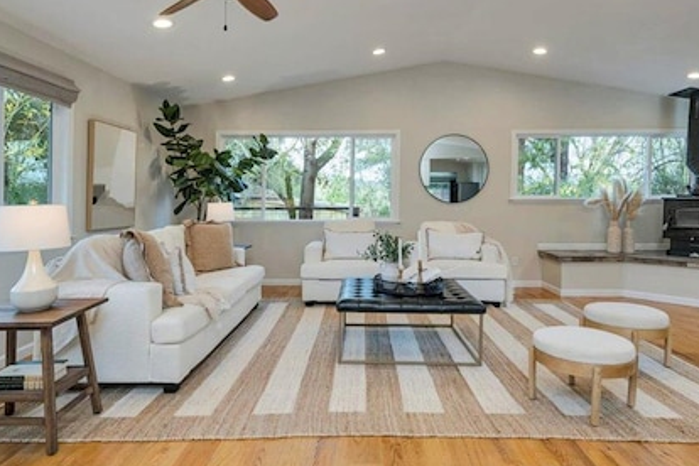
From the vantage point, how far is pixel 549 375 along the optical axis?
315cm

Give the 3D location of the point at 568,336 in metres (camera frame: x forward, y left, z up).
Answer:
(2.63, -1.26, -0.59)

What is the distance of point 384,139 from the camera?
6.27 m

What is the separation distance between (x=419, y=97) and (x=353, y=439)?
4.87m

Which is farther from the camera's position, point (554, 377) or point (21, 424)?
point (554, 377)

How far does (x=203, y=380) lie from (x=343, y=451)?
4.08 ft

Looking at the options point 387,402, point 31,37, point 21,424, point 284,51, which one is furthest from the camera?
point 284,51

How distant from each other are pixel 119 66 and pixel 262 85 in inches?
72.1

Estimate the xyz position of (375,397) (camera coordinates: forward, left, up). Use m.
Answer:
(2.81, -0.16, -0.98)

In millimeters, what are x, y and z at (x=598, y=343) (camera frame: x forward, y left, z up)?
(2531, -1381, -605)

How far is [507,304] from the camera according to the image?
5.06m

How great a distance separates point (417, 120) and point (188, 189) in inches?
123

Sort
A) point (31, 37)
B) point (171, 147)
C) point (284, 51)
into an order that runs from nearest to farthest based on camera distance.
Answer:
point (31, 37)
point (284, 51)
point (171, 147)

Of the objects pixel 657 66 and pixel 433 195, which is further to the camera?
pixel 433 195

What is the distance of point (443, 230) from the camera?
552cm

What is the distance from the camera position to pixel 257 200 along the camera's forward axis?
251 inches

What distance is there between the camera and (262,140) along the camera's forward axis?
5.84 m

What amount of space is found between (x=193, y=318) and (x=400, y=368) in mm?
1454

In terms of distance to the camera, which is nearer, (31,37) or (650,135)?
(31,37)

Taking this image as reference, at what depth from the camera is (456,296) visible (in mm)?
3431

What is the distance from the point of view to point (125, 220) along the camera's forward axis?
5016 mm

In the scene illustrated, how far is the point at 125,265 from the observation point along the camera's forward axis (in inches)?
122

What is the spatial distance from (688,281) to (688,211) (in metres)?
0.89
